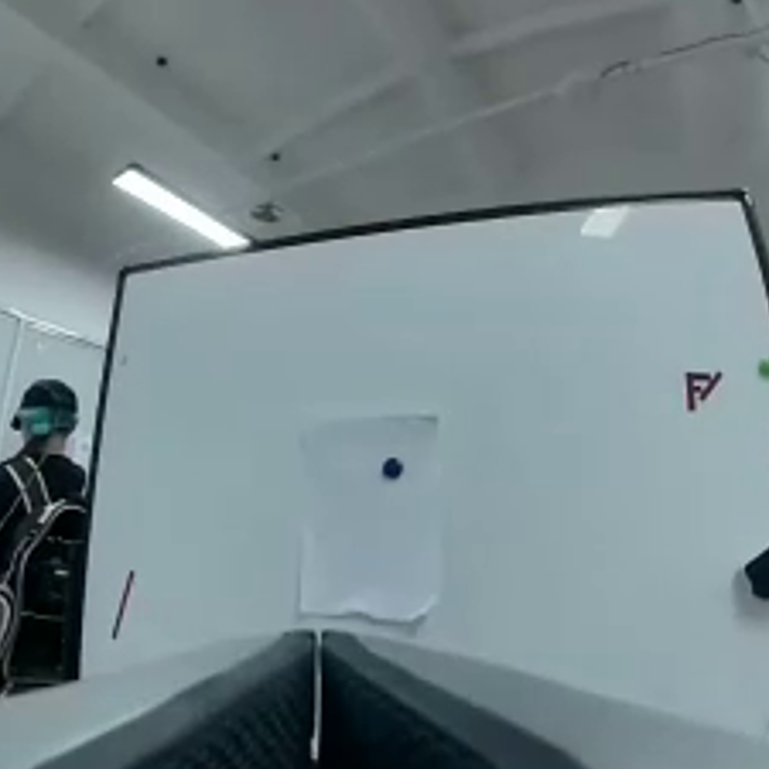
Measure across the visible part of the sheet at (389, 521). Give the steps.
True size ≈ 22.1 cm
Endpoints: (302, 521), (442, 521)
Size in pixels = 442 - 302 = 140 px
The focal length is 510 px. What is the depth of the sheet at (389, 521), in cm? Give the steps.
Distance = focal length · true size / size in pixels = 510 · 22.1 / 140 = 80.5 cm
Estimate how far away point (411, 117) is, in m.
3.43
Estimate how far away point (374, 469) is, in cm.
80.3
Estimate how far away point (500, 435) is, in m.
0.75
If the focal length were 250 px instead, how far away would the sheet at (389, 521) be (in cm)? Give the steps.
Distance = focal length · true size / size in pixels = 250 · 22.1 / 140 = 39.5 cm
